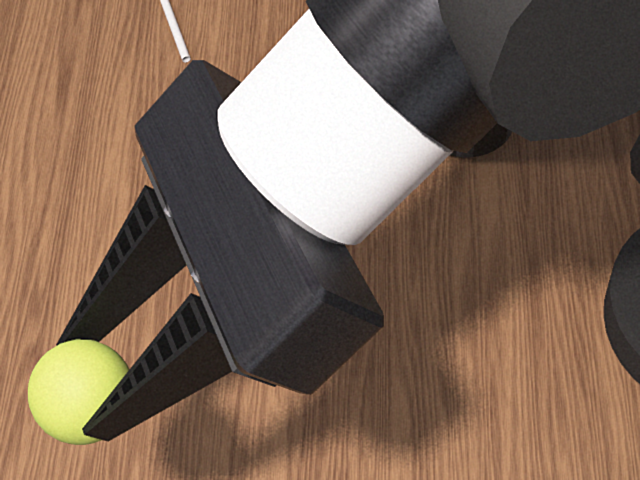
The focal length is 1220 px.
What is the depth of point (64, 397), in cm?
44.3
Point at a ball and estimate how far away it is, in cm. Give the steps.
Position in the image: (73, 387)
Edge pixels: (54, 437), (92, 340)
Size in pixels = sqrt((92 - 54)**2 + (437 - 340)**2) = 104 px
True size ~ 3.8 cm
Distance = focal length * true size / size in pixels = 1220 * 3.8 / 104 = 44.6 cm
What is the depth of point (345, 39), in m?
0.377
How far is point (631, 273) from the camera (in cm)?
71.1
